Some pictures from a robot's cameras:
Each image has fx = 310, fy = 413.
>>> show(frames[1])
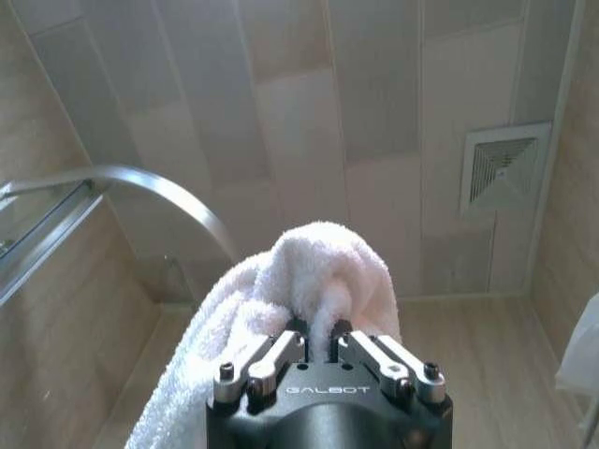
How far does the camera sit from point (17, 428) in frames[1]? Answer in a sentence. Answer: I'd estimate 106.8 centimetres.
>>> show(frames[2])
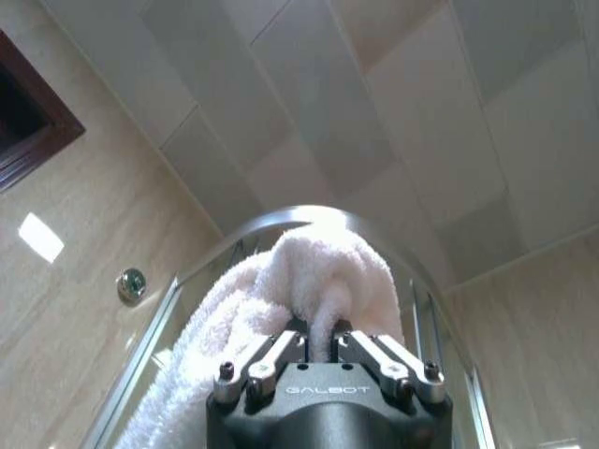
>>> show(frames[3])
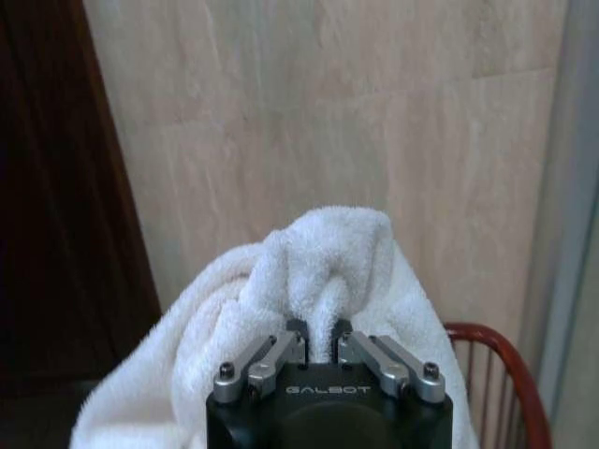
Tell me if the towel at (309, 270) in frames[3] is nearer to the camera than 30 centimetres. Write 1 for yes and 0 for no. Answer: 1
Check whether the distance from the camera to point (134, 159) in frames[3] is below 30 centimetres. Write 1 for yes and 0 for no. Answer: 0
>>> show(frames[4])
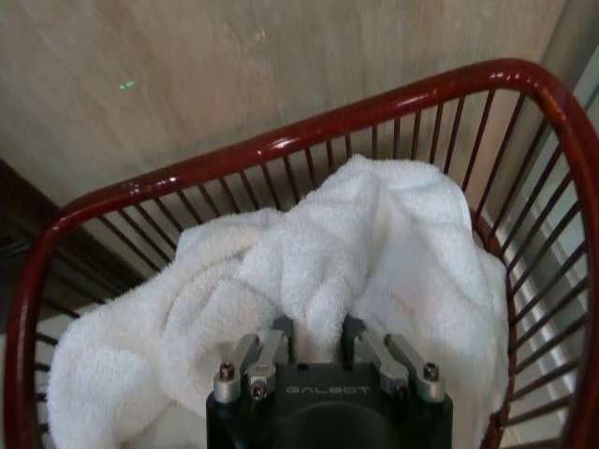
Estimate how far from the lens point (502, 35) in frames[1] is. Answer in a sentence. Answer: It's roughly 97.4 centimetres from the lens.
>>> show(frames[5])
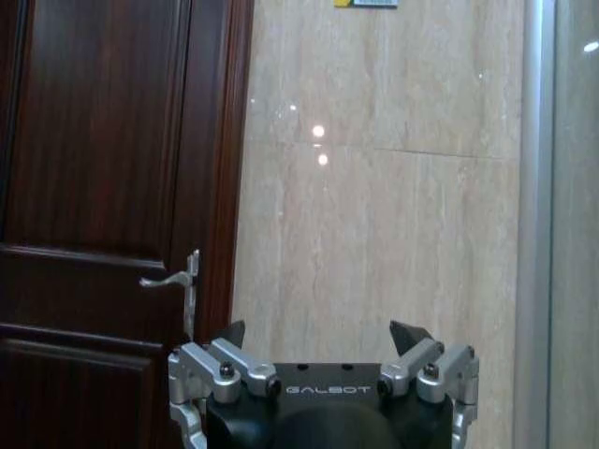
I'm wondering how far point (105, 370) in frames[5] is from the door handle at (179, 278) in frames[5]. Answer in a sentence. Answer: It's about 24.5 centimetres.
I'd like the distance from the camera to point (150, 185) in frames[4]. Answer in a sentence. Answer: It's about 24.5 centimetres away.
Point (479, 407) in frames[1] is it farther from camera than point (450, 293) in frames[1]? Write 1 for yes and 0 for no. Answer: 0
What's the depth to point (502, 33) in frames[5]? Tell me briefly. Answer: Depth: 54.5 centimetres.
